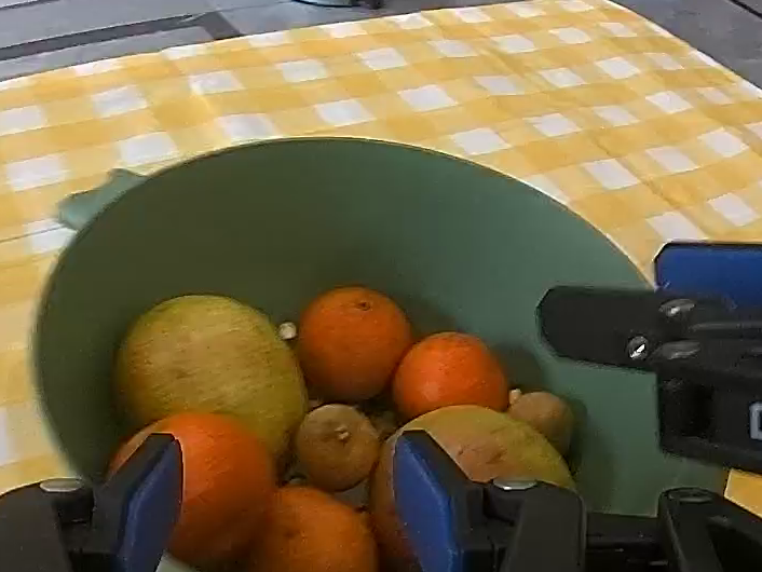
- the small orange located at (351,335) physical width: 0.040 meters
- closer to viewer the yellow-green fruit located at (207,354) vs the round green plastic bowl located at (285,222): the yellow-green fruit
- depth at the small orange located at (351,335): 0.290 meters
